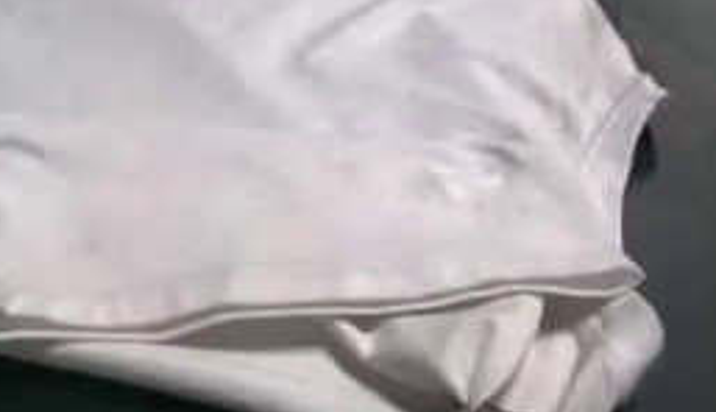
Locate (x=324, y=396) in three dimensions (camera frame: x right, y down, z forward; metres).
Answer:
(-0.009, 0.053, 0.255)

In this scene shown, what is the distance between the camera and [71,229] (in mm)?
288

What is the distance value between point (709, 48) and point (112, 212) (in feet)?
0.991

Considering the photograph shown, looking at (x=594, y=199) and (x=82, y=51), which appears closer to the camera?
(x=594, y=199)

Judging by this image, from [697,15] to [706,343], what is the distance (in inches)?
10.66

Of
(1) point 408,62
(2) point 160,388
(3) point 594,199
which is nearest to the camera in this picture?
(2) point 160,388

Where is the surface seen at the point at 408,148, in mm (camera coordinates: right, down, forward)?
(18, -20, 326)

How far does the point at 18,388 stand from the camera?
248 millimetres

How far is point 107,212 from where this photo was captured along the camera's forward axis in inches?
11.64

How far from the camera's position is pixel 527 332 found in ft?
0.788

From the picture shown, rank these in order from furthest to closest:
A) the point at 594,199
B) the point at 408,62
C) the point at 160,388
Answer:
the point at 408,62 → the point at 594,199 → the point at 160,388

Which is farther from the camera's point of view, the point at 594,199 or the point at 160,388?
the point at 594,199

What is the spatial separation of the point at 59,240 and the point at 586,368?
15.9 cm

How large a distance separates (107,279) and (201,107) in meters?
0.113

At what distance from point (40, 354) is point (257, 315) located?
0.059 metres

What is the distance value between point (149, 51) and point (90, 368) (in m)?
0.193

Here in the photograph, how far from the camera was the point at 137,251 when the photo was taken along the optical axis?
27.9 cm

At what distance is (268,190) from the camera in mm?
304

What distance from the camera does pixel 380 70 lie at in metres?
0.393

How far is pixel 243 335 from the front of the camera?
250 mm

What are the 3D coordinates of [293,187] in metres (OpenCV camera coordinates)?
(-0.020, -0.006, 0.305)

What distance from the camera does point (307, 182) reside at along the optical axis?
0.306 meters
